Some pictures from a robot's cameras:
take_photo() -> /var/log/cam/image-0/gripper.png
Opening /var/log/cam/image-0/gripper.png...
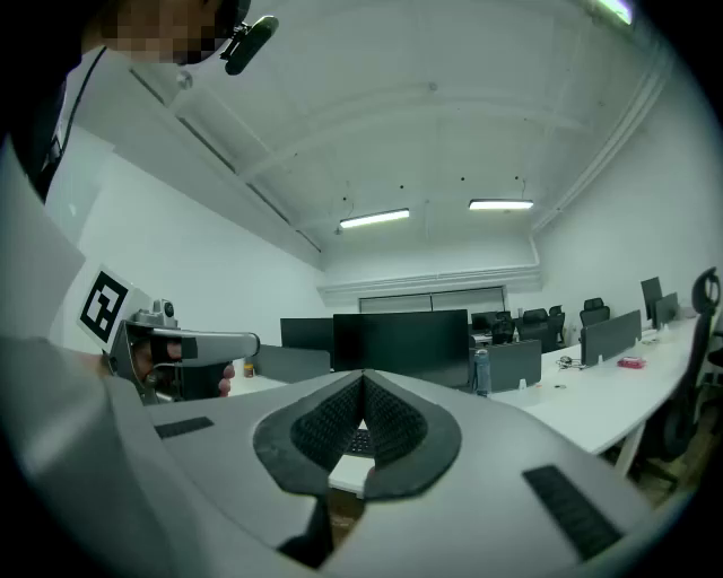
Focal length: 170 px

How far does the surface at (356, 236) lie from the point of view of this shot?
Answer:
About 4.16 m.
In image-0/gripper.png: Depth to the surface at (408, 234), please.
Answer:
About 3.86 m.
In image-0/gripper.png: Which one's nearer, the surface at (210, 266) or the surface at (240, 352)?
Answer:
The surface at (240, 352).
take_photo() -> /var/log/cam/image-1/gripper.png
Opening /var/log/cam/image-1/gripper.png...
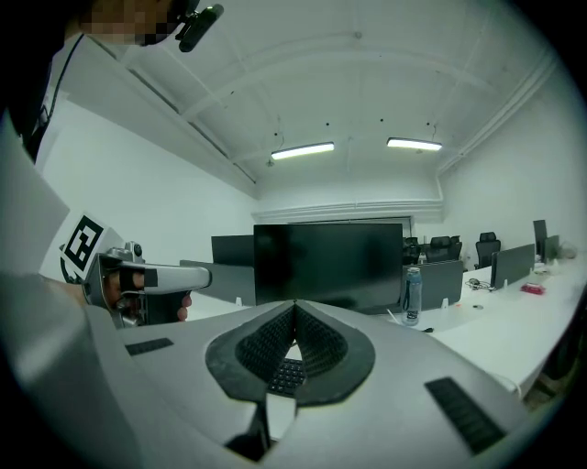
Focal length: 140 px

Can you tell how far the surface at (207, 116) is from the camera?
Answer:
About 1.93 m.
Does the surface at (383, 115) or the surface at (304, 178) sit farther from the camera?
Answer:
The surface at (304, 178).
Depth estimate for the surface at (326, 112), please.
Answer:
About 2.04 m.
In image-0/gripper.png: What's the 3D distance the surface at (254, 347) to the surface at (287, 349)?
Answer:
About 1.09 m.
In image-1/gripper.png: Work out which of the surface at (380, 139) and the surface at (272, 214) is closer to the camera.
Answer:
The surface at (380, 139).
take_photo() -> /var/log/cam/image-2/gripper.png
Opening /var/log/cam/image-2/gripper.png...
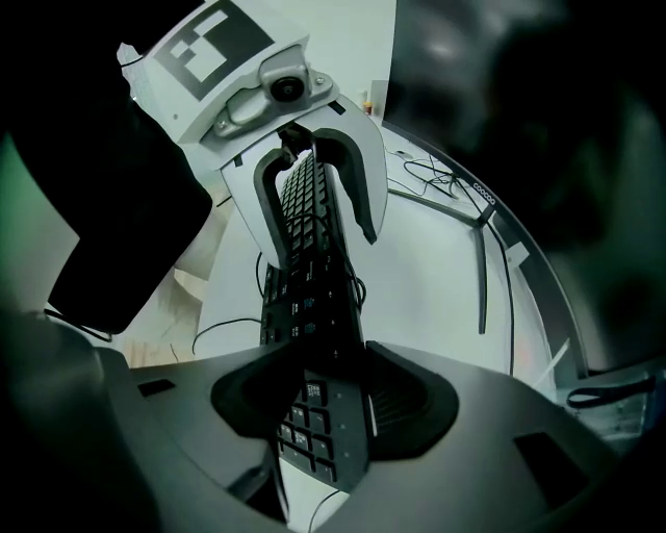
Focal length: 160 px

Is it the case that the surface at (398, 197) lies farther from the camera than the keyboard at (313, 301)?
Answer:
Yes.
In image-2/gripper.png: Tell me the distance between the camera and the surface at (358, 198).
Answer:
About 0.11 m.
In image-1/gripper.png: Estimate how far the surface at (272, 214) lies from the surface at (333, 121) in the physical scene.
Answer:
About 2.76 m.
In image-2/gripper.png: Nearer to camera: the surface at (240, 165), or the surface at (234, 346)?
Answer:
The surface at (240, 165).
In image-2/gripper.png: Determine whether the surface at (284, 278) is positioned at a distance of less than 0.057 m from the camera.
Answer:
No.
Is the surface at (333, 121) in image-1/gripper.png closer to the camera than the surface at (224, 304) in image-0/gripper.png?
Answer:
No.
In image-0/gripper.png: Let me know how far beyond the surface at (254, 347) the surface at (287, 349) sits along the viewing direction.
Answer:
About 0.93 m.
